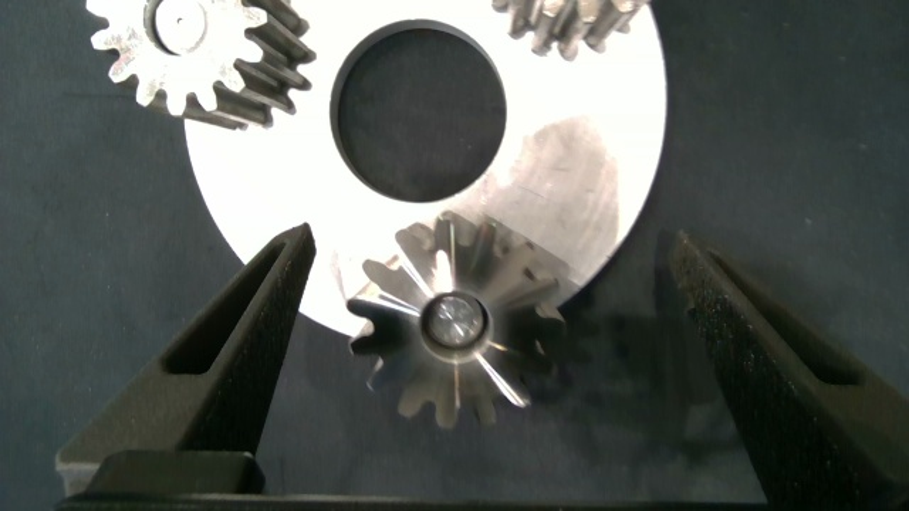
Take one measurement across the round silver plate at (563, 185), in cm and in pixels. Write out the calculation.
Actual span ≈ 13.5 cm
Opposite edges: (193, 167), (655, 167)
Apparent span = 655 − 193 = 462 px
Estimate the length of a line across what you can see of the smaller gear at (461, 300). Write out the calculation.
Actual span ≈ 4.4 cm
Opposite edges: (430, 403), (485, 223)
Apparent span = √((485 − 430)² + (403 − 223)²) = 188 px
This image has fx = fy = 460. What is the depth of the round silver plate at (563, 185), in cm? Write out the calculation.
Distance = focal length × actual span / apparent span = 460 × 13.5 / 462 = 13.4 cm
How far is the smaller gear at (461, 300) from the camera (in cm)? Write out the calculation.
Distance = focal length × actual span / apparent span = 460 × 4.4 / 188 = 10.8 cm
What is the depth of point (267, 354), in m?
0.09
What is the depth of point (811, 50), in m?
0.13
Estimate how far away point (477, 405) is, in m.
0.11
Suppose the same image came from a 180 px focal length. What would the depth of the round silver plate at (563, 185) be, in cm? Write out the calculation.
Distance = focal length × actual span / apparent span = 180 × 13.5 / 462 = 5.3 cm
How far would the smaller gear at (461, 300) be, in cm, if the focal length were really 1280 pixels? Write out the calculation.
Distance = focal length × actual span / apparent span = 1280 × 4.4 / 188 = 30.0 cm
